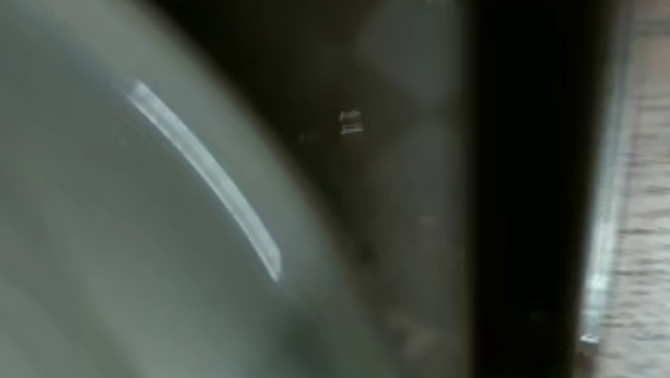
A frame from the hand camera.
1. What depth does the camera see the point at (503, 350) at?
10.4 centimeters
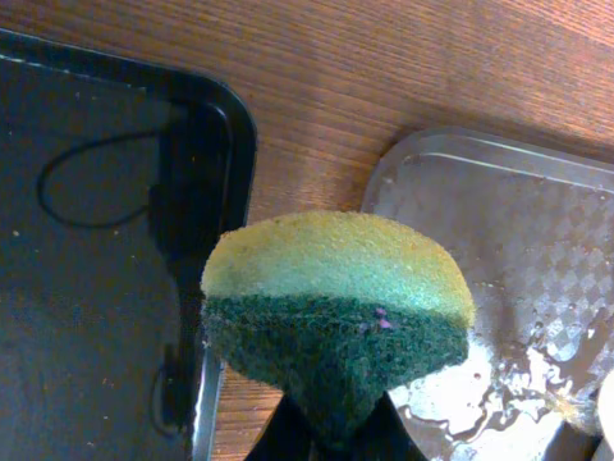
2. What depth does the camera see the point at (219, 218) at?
21.4 centimeters
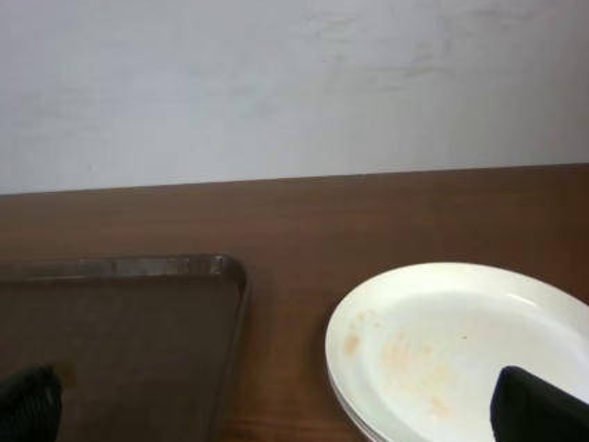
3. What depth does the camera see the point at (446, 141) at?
58.1 centimeters
